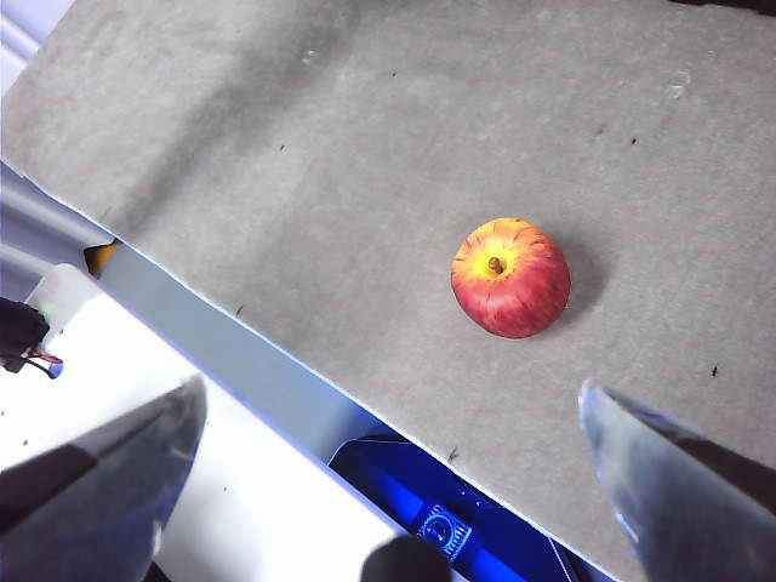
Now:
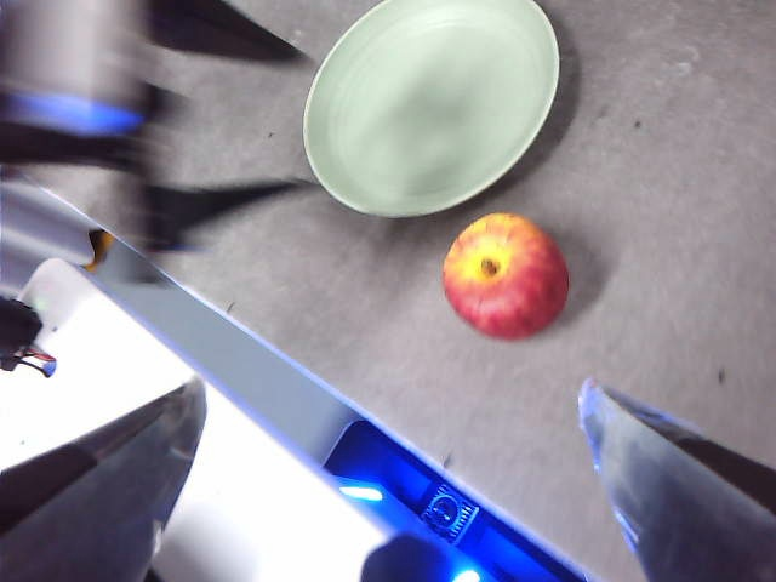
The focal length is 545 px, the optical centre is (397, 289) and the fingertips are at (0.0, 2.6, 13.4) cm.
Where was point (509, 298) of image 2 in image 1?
[515, 294]
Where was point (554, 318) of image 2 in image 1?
[556, 317]
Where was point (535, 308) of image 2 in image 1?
[540, 305]
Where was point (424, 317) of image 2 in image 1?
[431, 318]
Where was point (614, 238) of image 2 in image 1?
[612, 244]
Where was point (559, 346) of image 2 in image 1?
[561, 344]
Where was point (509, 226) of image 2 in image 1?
[516, 228]
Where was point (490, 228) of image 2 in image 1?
[497, 230]
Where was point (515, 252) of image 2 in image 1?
[522, 252]
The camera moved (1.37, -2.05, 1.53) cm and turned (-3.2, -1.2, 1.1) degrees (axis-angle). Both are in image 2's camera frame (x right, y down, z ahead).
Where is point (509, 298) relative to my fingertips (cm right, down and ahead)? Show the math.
In image 1: (515, 294)
Lens distortion: small
With the camera's turn undone = (515, 294) rotated by (3.2, 1.2, -1.1) degrees = (527, 261)
Shift in y = 261 - 298 = -37 px
Pixels from centre = 261 - 289 = -28 px
Depth = (focal length × move down - pixels from centre × move ahead) / shift = (545 × (-2.05) - (-28) × 1.53) / (-37) = (-1117.25 - (-42.84)) / (-37) = -1074.41 / (-37) = 29.0 cm
Right of the camera = (x - centre x) × depth / focal length = (509 - 397) × 29.0 / 545 = 6.0 cm
Down from the camera = (y - centre y) × depth / focal length = (298 - 289) × 29.0 / 545 = 0.5 cm
Offset = (right, down, depth) - fingertips = (6.0, 0.5, 29.0) - (0.0, 2.6, 13.4) = (6.0, -2.1, 15.6) cm
Is that point where the fingertips would close? no
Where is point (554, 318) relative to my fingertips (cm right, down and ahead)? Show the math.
In image 1: (556, 317)
Lens distortion: small
With the camera's turn undone = (556, 317) rotated by (3.2, 1.2, -1.1) degrees = (568, 283)
Shift in y = 283 - 318 = -35 px
Pixels from centre = 283 - 289 = -6 px
Depth = (focal length × move down - pixels from centre × move ahead) / shift = (545 × (-2.05) - (-6) × 1.53) / (-35) = (-1117.25 - (-9.18)) / (-35) = -1108.07 / (-35) = 31.7 cm
Right of the camera = (x - centre x) × depth / focal length = (554 - 397) × 31.7 / 545 = 9.1 cm
Down from the camera = (y - centre y) × depth / focal length = (318 - 289) × 31.7 / 545 = 1.7 cm
Offset = (right, down, depth) - fingertips = (9.1, 1.7, 31.7) - (0.0, 2.6, 13.4) = (9.1, -0.9, 18.3) cm
Is that point where the fingertips would close? no
